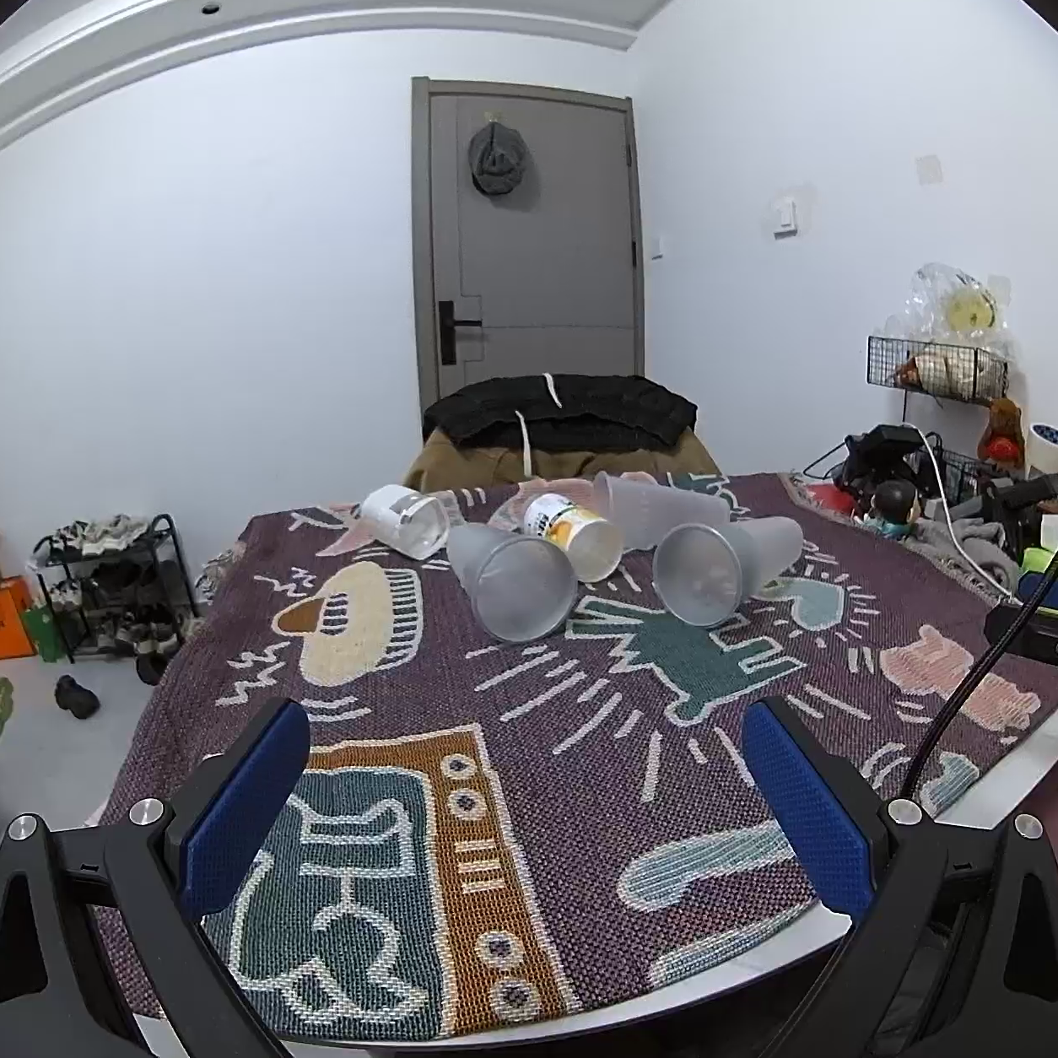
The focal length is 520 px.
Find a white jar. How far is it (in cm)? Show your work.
Position in the image: (405, 519)
Edge pixels: (391, 546), (419, 492)
Apparent size = sqrt((419 - 391)^2 + (546 - 492)^2) = 61 px
Physical size ≈ 6.7 cm
Distance from the camera = focal length * physical size / apparent size = 520 * 6.7 / 61 = 57.1 cm
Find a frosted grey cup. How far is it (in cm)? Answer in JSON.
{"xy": [515, 582], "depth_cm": 39.7}
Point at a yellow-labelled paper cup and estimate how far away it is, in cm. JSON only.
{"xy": [574, 531], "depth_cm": 48.4}
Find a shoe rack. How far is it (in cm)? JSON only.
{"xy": [105, 586], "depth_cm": 147.9}
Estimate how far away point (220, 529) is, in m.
1.768
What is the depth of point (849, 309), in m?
0.939
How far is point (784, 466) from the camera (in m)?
1.287
